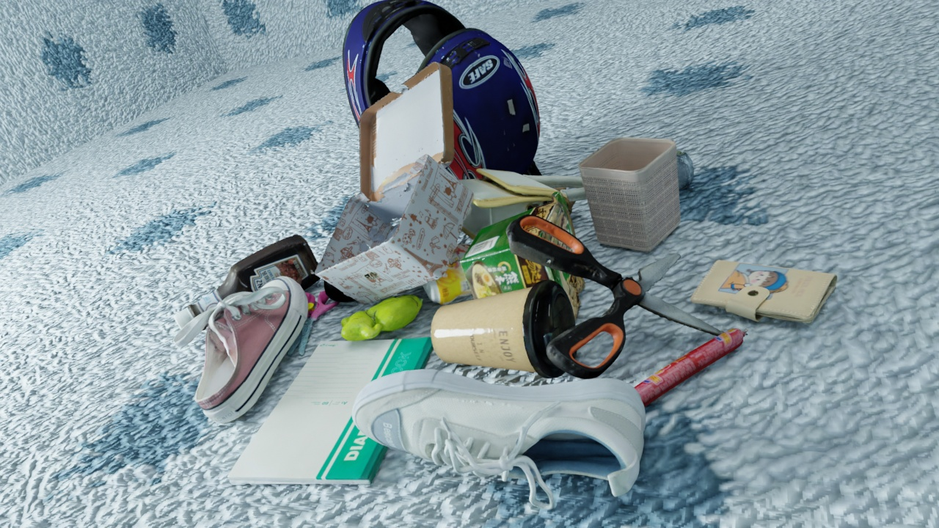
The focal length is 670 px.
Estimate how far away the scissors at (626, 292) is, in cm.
61.8
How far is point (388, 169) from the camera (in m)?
0.767
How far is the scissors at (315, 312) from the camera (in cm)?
85.2
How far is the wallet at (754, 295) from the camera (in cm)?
65.6
